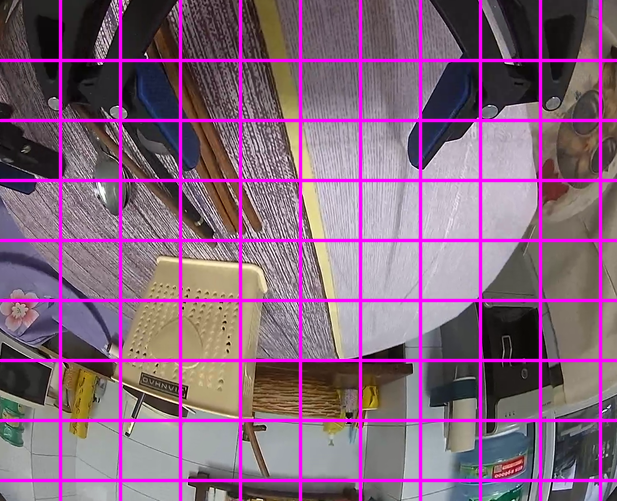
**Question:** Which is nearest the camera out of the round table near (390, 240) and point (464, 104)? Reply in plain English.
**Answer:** In this photo, of the round table near (390, 240) and point (464, 104), the one closer to the camera is point (464, 104).

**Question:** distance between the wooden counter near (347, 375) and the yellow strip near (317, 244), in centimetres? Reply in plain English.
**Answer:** The actual distance between the wooden counter near (347, 375) and the yellow strip near (317, 244) is close to 68.8 cm.

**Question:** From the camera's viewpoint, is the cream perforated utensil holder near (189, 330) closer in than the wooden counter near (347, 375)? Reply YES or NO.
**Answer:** YES

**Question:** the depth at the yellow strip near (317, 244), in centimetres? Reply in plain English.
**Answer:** Measured from the camera, the yellow strip near (317, 244) is 23.9 cm away.

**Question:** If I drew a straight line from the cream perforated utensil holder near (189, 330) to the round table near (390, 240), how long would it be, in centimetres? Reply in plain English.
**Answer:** A straight line from the cream perforated utensil holder near (189, 330) to the round table near (390, 240) would be 20.5 cm long.

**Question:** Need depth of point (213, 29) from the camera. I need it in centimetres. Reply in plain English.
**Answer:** In this image, the depth of point (213, 29) is roughly 9.6 cm.

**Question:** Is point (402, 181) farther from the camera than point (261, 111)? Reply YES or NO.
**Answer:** YES

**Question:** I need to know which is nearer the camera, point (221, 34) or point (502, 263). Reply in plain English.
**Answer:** Of point (221, 34) and point (502, 263), nearest the camera position is point (221, 34).

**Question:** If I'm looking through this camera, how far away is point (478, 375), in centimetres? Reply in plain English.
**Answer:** The photo places point (478, 375) at a depth of 61.2 cm.

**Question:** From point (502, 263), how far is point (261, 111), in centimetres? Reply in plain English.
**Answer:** The estimated distance from point (261, 111) to point (502, 263) is 28.8 cm.

